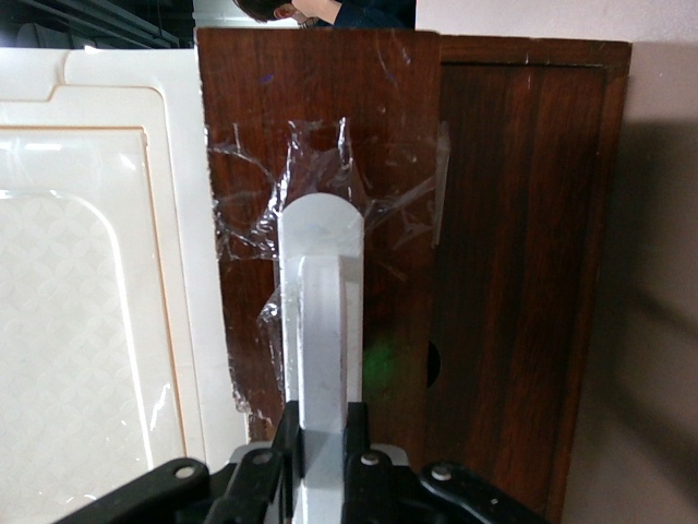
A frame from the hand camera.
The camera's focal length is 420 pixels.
[request] Does point (328, 63) or point (506, 109) sit farther from the camera?
[reply] point (506, 109)
[request] Out of point (130, 211) and the white bar handle at pixel (322, 306), which is closer in?
[reply] white bar handle at pixel (322, 306)
[request] Compute the depth of point (621, 149) in camera coordinates. (Unit: m) A rough figure will do. Digits only.
[reply] 0.23
[request] Work out how far point (568, 281) is from the camera's viewpoint. (Unit: m) A rough figure will do. Digits only.
[reply] 0.25
[request] How much distance separates the camera from point (605, 188)? (Unit: m) A rough figure will do. Digits only.
[reply] 0.24
[request] is the camera less than 0.2 m away from point (193, 485)
[reply] yes
